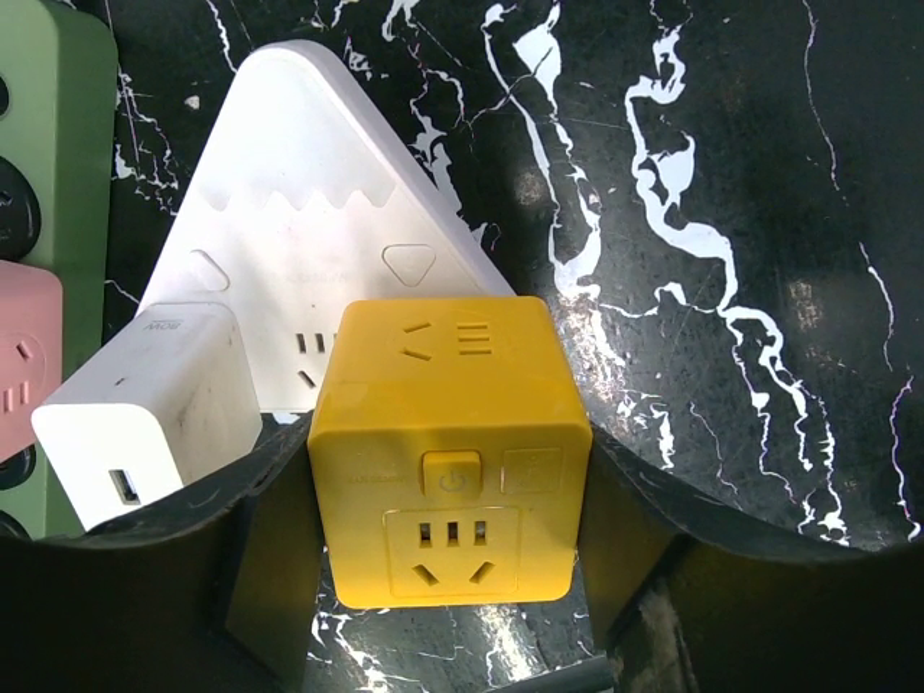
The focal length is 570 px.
which way does the white adapter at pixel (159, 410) need to move to get to the plug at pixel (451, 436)? left or right?
Options: right | left
right
From this view, does the plug appear narrower than 10 centimeters?
Options: No | Yes
Yes
